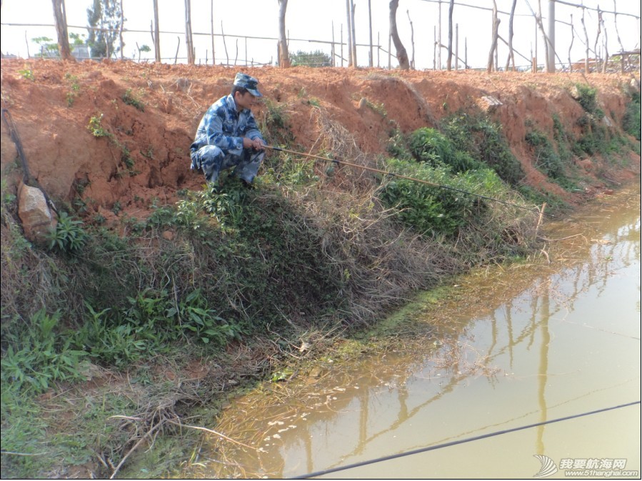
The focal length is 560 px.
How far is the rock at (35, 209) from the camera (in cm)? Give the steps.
Endpoints: (18, 185), (49, 237)
Real span ≈ 39.5 cm
Span in pixels = √((49 − 18)² + (237 − 185)²) = 61 px
Depth = focal length × real span / span in pixels = 560 × 39.5 / 61 = 362.6 cm
